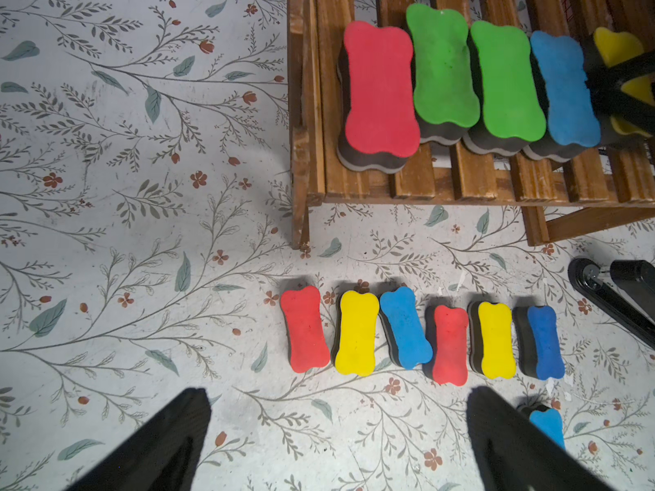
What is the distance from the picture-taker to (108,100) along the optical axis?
0.285 metres

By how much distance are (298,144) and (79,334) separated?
258 mm

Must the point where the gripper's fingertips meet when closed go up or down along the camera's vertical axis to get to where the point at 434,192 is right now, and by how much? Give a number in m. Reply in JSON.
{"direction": "up", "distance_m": 0.078}

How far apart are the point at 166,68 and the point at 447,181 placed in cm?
31.6

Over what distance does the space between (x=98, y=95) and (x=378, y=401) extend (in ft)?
1.315

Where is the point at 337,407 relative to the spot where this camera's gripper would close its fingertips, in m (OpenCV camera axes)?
(0.007, 0.094, 0.166)

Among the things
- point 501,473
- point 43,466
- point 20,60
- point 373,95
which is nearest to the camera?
point 501,473

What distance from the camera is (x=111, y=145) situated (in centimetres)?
27.7

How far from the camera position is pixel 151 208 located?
271 millimetres

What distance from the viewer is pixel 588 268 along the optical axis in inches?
12.79

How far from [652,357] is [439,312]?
0.975 ft

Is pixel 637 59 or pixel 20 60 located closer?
pixel 637 59

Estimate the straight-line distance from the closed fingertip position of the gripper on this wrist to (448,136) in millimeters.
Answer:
135

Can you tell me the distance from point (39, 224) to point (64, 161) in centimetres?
5.9

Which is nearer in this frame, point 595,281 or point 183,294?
point 183,294

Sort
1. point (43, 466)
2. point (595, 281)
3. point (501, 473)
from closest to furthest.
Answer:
1. point (501, 473)
2. point (43, 466)
3. point (595, 281)

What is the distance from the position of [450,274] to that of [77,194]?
383mm

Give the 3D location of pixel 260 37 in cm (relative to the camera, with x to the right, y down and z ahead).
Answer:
(-7.8, -23.0, 32.7)

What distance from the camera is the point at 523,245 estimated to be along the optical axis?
1.079 feet

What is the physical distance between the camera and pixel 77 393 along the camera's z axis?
0.233 m

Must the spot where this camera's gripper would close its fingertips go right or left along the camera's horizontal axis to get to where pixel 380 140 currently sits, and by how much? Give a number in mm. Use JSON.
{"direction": "right", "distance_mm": 23}

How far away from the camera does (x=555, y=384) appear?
0.301 m

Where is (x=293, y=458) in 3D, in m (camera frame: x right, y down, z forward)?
(-0.030, 0.179, 0.248)

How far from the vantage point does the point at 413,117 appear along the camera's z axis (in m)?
0.137

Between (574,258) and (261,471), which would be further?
(574,258)

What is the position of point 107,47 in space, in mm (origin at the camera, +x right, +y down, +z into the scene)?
(-231, -196, 296)

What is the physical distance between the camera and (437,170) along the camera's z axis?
163 mm
